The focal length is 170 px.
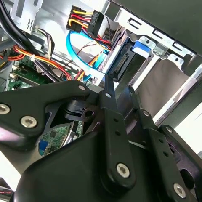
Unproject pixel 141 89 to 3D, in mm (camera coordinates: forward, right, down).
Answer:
(329, 82, -22)

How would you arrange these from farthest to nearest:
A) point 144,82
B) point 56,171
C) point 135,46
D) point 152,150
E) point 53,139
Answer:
1. point 53,139
2. point 144,82
3. point 135,46
4. point 152,150
5. point 56,171

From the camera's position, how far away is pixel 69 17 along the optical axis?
163mm

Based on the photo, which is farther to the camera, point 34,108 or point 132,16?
point 132,16

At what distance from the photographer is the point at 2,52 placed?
0.943 ft

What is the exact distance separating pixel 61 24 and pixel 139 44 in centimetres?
19.8

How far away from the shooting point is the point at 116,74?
186 millimetres

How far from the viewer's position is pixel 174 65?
24.4cm

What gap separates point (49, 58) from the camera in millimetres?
270

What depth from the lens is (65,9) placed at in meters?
0.29

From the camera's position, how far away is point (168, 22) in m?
0.14

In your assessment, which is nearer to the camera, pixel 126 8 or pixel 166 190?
pixel 166 190

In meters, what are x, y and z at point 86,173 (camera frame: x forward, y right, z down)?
(0.065, -0.006, 0.028)

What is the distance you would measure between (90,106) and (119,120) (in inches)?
1.08

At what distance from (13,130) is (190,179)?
3.81 inches

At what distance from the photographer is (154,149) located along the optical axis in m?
0.09

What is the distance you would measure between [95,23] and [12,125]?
0.11 meters

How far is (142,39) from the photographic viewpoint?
0.516ft

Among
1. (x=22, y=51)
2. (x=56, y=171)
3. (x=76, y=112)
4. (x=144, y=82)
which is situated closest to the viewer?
(x=56, y=171)

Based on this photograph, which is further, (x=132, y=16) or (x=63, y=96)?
(x=132, y=16)

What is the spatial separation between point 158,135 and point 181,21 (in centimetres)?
9.8

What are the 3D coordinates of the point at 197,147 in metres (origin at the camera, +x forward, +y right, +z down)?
(0.447, 0.265, 0.128)

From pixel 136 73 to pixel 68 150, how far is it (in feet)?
0.44
